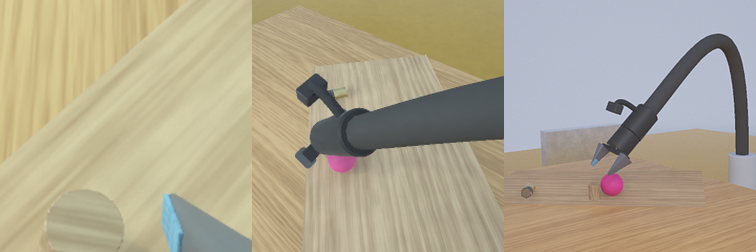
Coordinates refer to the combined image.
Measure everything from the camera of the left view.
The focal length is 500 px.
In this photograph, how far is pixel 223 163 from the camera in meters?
0.236

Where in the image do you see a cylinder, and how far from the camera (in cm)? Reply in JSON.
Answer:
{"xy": [81, 231], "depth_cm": 16.9}

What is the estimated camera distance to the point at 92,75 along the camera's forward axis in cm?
24.4

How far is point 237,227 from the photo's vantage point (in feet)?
0.734

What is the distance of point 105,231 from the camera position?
0.171 m

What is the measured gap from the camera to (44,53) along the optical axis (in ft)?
0.797
